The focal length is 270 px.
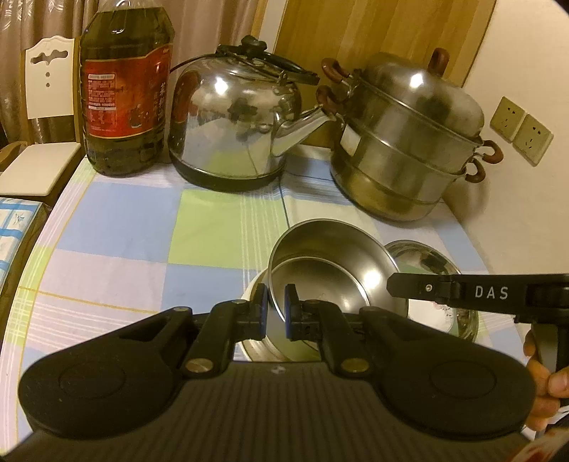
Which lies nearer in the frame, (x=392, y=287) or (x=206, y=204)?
(x=392, y=287)

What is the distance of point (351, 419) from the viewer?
42mm

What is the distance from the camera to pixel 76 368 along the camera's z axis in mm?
47

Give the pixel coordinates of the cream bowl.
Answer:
(253, 290)

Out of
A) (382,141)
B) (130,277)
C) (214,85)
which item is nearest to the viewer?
(130,277)

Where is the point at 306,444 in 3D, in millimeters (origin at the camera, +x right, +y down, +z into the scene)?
(5, 41, 36)

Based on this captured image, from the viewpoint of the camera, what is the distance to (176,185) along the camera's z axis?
1.384ft

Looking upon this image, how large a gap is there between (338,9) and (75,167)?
1207 millimetres

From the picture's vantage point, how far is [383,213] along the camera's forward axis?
1.519 feet

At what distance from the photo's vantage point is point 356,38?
435 mm

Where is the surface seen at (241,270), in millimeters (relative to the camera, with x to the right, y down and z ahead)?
(-48, 58, 343)

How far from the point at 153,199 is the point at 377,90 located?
0.393 metres

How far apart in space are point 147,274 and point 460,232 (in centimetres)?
65.2

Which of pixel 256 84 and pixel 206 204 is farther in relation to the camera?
pixel 206 204

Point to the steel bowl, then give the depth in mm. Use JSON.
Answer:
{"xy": [331, 270], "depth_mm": 224}

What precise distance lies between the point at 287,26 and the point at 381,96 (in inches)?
9.41

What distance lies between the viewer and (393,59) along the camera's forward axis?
0.352 meters

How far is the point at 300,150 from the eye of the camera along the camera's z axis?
1.950 ft

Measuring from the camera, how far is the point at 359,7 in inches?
15.07
